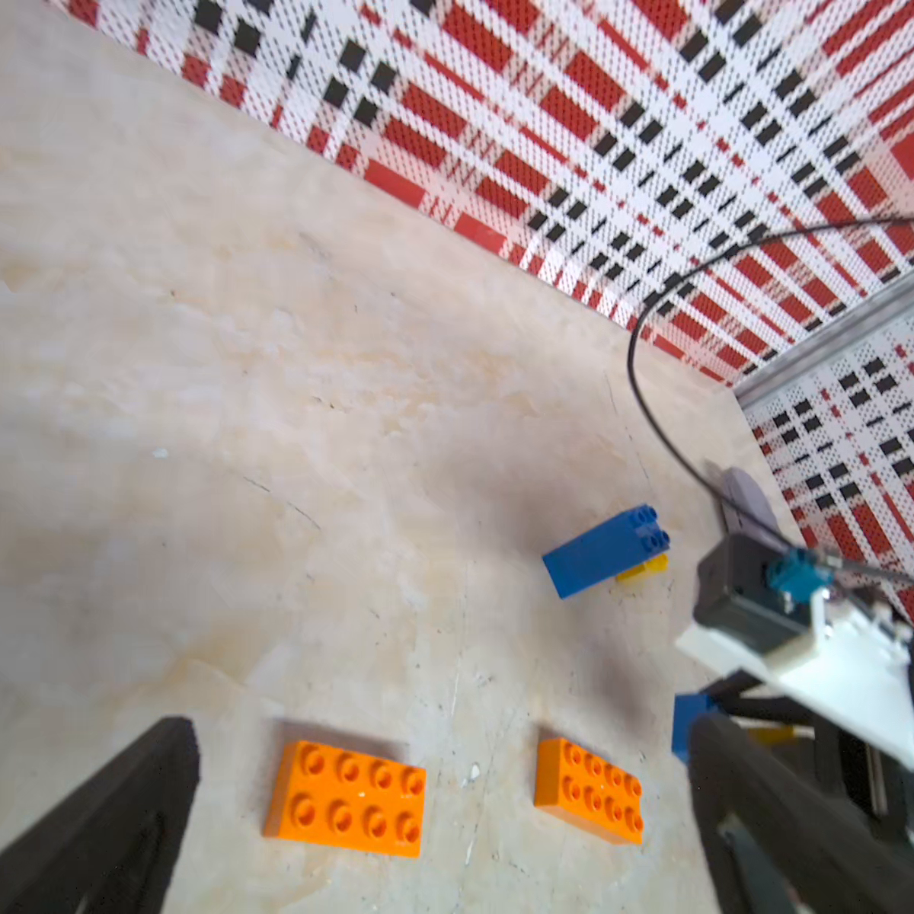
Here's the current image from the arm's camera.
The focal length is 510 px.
Compared to the lego @ (346, 797), is the tall blue brick @ (625, 541) more to the left or to the right in this photo? right
If the tall blue brick @ (625, 541) were pushed to the lego @ (346, 797), would it move closer to the viewer or farther from the viewer? closer
To land on the lego @ (346, 797), should the tall blue brick @ (625, 541) move up or down on screen? down
